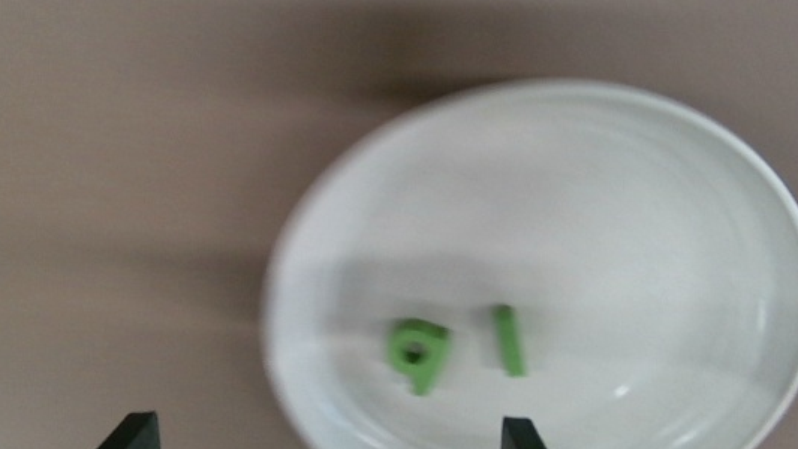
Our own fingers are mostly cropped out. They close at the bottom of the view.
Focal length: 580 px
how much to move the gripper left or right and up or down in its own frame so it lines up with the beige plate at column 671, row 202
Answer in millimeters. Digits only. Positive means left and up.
-118, 60
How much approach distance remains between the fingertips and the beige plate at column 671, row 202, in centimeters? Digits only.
4.9
